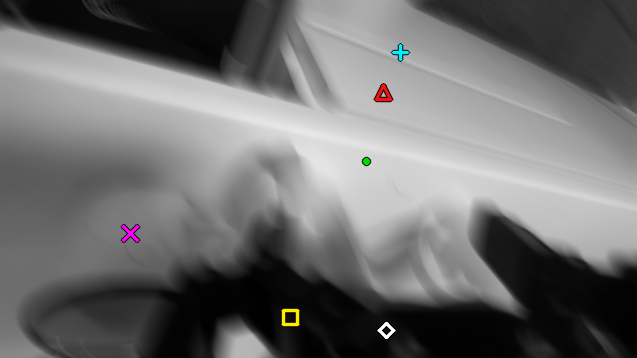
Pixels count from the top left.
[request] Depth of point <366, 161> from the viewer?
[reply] Around 263 mm
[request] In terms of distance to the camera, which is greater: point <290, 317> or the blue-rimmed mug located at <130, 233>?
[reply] The blue-rimmed mug located at <130, 233>
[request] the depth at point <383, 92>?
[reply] Around 345 mm
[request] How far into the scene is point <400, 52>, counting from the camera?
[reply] Around 484 mm
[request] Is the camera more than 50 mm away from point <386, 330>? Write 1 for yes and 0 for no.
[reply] 1
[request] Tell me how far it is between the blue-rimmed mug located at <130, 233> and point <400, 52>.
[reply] Around 424 mm
